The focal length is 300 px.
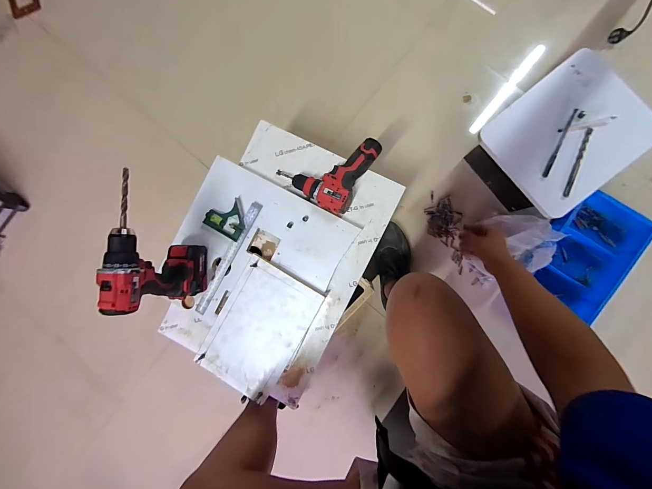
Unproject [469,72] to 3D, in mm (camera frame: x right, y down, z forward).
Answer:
(440, -526, 886)

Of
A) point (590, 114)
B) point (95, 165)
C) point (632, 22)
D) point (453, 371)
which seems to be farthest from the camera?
point (95, 165)

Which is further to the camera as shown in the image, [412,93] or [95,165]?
[95,165]

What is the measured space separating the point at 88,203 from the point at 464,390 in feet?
4.664

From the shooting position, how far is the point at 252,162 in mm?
745

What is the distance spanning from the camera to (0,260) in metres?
1.035

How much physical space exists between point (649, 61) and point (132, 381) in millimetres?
2289

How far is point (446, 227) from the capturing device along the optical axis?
88.6 centimetres

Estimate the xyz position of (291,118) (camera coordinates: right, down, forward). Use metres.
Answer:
(-0.108, -0.403, 0.942)

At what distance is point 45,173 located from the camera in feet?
3.434

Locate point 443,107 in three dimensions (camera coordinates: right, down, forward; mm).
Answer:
(357, -416, 884)

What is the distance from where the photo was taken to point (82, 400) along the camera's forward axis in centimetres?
110.5

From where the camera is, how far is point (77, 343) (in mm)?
1115

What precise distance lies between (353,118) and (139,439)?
131.3 cm

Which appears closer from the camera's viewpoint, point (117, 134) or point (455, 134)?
point (455, 134)

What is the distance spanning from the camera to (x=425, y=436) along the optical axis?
432 mm

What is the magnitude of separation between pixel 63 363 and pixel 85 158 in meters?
0.776

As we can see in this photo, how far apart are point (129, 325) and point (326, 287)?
0.862 meters

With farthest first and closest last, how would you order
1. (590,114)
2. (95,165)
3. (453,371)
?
(95,165), (590,114), (453,371)

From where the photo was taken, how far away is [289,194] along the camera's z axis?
718 millimetres

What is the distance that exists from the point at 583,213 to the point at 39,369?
1898 mm

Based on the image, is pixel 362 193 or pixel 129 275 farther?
pixel 362 193

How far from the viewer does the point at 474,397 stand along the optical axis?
36.7 centimetres
